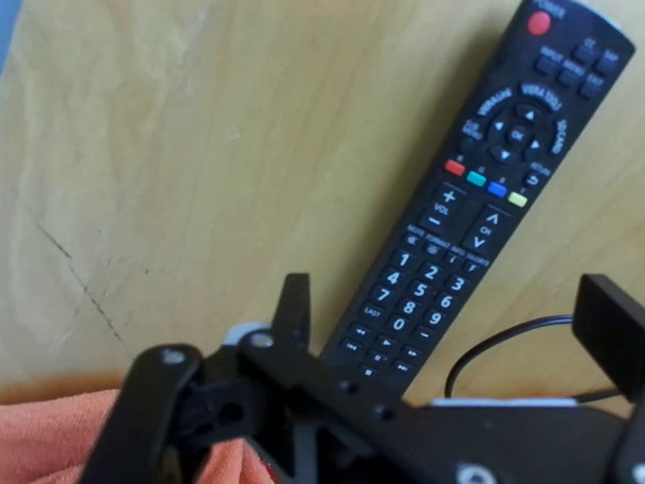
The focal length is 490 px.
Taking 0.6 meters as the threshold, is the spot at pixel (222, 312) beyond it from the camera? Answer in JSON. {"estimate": false}
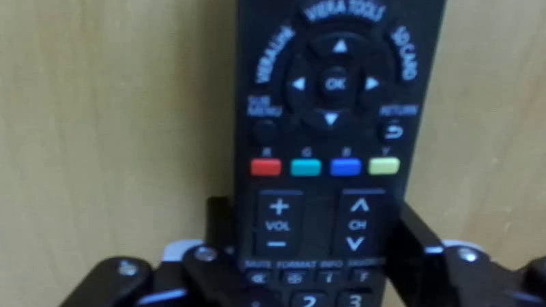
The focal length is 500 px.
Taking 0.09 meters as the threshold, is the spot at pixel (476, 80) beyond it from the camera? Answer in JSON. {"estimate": true}
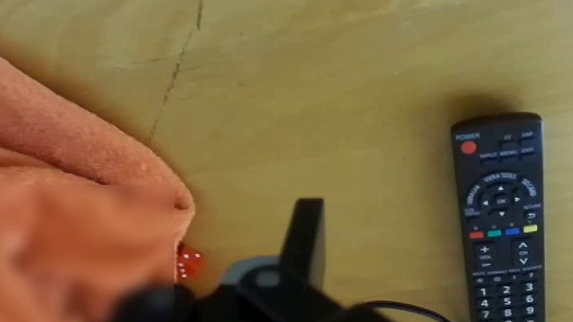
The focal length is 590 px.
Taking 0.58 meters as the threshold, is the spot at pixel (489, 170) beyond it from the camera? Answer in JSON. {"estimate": false}
